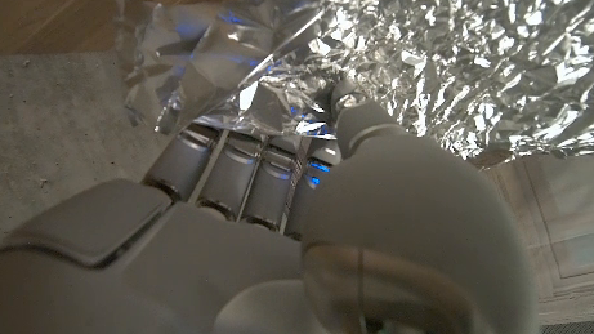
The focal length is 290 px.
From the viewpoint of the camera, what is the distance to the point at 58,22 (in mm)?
343

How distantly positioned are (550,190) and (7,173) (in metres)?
0.86

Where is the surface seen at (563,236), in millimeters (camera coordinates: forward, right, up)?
(588, 501, -120)

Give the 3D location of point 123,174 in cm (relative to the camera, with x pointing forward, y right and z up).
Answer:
(48.0, -30.7, -1.2)

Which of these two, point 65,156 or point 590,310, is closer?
point 65,156

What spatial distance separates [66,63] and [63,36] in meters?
0.07

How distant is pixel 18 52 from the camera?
1.192 ft

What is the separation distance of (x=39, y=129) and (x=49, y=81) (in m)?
0.08

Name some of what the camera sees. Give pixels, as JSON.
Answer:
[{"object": "foil", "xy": [477, 30]}]

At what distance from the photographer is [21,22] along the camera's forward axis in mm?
306

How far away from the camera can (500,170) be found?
0.60 m

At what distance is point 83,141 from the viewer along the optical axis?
1.409ft

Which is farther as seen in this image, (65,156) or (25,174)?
(65,156)

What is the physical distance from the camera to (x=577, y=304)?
652 millimetres

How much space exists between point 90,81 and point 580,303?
1036 millimetres

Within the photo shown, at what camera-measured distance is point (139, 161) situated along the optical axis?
1.704 feet

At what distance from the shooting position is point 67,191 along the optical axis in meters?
0.39

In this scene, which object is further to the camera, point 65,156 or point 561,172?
point 561,172
